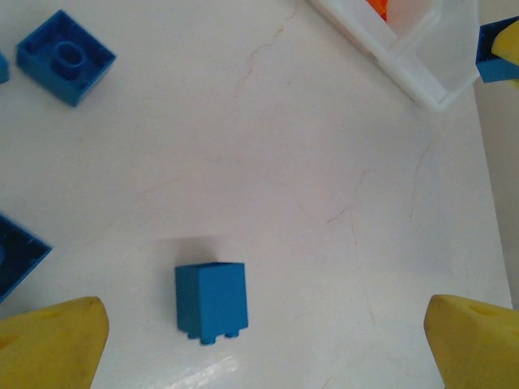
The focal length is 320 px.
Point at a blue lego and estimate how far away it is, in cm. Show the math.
Position in the image: (63, 58)
Endpoints: (40, 84), (86, 30)
Size in pixels = sqrt((86 - 40)^2 + (84 - 30)^2) = 71 px
Real size ≈ 3.6 cm
Distance = focal length * real size / size in pixels = 320 * 3.6 / 71 = 16.2 cm
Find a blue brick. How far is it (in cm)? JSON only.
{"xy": [22, 251], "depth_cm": 12.3}
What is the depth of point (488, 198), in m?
0.576
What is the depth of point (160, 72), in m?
0.211
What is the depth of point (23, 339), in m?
0.068
